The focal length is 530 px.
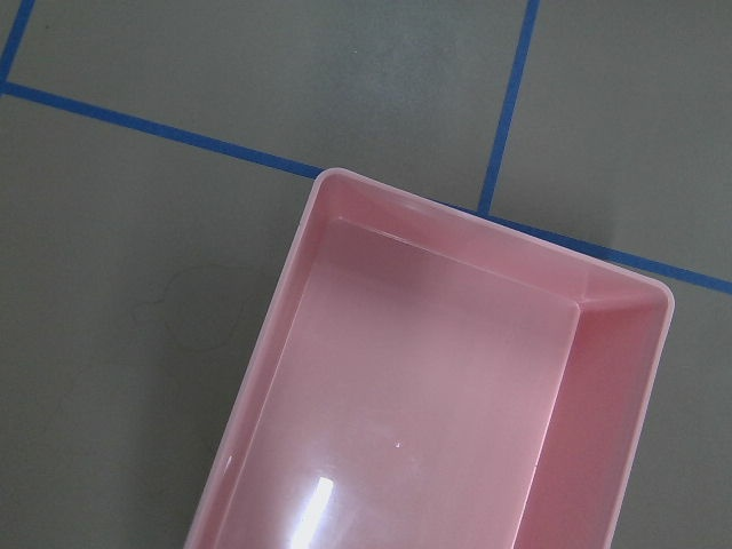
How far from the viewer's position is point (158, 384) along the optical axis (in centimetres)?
41.0

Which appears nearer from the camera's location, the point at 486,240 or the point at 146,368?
the point at 486,240

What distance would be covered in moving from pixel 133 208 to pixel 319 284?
159 millimetres

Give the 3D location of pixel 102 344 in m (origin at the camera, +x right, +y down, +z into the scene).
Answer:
(-0.205, 0.056, 0.409)

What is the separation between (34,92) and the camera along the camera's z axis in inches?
16.59

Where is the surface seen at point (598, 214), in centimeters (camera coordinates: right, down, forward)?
(19.7, -5.0, 45.1)

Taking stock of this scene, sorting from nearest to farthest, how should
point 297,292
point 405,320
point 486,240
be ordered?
point 486,240 → point 297,292 → point 405,320

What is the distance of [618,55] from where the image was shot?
46.5cm

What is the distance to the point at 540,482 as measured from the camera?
417mm

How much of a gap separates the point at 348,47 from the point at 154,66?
15.9 cm

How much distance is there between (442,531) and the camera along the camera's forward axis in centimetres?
41.6

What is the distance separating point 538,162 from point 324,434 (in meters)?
0.286

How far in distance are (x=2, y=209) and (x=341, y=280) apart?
0.886ft

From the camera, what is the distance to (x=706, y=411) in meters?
0.443

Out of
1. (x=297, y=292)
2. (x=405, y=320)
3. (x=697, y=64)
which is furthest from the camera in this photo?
(x=697, y=64)

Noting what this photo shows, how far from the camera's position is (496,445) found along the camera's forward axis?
425mm

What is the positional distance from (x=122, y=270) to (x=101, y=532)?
0.199 meters

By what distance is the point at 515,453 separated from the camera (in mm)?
426

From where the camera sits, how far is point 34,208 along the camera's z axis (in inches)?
16.29

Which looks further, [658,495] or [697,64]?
[697,64]

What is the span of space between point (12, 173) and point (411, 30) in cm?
34.4

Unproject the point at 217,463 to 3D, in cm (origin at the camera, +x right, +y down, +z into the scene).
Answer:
(-8.7, 11.1, 30.8)

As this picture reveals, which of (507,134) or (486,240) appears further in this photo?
(507,134)
